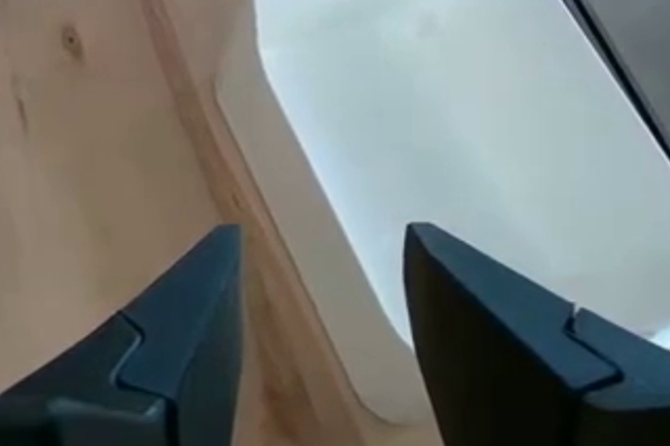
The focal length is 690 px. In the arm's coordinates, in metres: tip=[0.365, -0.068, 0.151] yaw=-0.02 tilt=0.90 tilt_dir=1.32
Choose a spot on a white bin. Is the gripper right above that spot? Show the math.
White bin: pixel (486, 149)
Spot straight below the gripper: (177, 408)
Offset right in the image: about 0.145 m
Offset up in the image: about 0.128 m
Image right, in the arm's axes = (cos(yaw), sin(yaw)) = (cos(-0.02), sin(-0.02)) = (1.000, -0.020)
Image up, in the arm's axes = (-sin(yaw), cos(yaw)) = (0.020, 1.000)
Move = offset right * image right + offset up * image up = 0.145 * (1.000, -0.020) + 0.128 * (0.020, 1.000) = (0.148, 0.125) m
New position = tip + move = (0.365, -0.068) + (0.148, 0.125) = (0.513, 0.057) m
Length of the move = sqrt(0.148^2 + 0.125^2) = 0.194 m
Lined up (within 0.02 m)? 0.194 >= 0.02, so no
